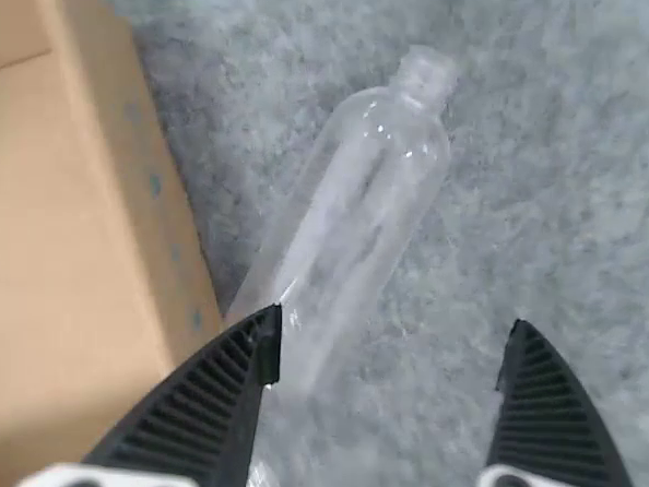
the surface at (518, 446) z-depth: 83 millimeters.
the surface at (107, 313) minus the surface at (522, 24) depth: 28 millimeters.
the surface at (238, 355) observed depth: 115 millimeters.
